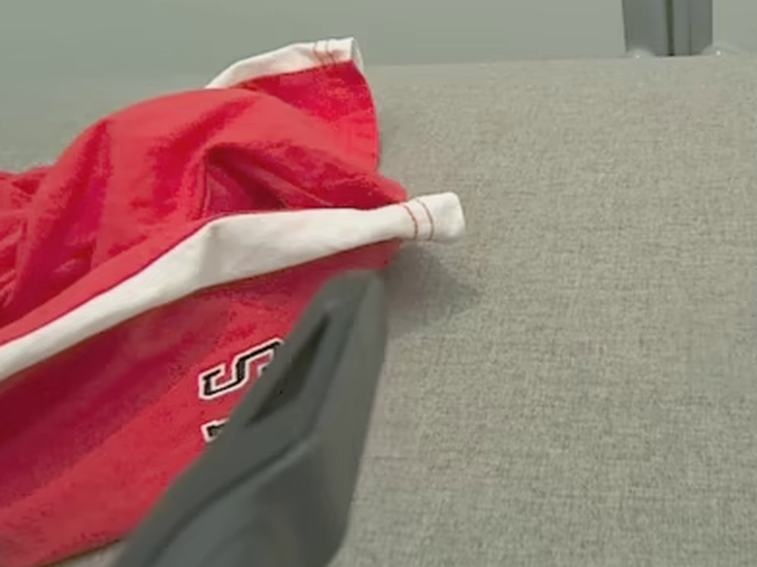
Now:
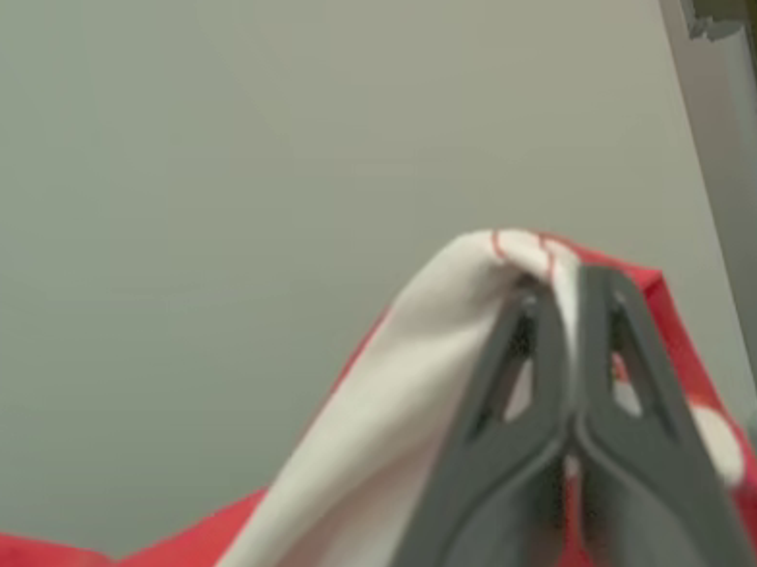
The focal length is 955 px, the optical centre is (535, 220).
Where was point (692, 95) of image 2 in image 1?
out of view
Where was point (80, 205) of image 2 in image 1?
out of view
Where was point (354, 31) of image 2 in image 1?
out of view
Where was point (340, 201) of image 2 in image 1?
out of view
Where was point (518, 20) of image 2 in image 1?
out of view
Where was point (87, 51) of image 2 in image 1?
out of view
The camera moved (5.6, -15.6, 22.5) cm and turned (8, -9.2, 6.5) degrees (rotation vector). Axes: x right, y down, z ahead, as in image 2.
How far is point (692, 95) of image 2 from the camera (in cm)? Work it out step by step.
Same point in image 1: out of view, so can't triangulate
Depth ≈ 48.3 cm
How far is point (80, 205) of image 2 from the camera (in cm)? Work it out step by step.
Same point in image 1: out of view, so can't triangulate
Depth ≈ 61.8 cm
